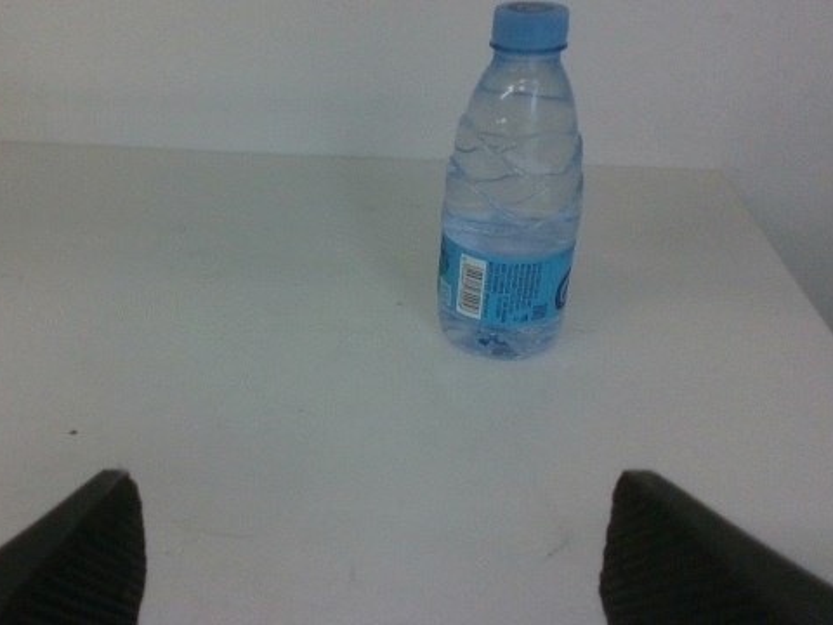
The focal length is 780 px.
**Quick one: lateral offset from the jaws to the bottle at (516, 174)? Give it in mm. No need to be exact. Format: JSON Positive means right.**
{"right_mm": 69}

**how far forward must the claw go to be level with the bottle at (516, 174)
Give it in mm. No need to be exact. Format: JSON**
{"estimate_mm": 233}

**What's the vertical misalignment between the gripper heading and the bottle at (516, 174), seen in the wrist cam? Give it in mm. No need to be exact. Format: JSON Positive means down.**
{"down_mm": -11}

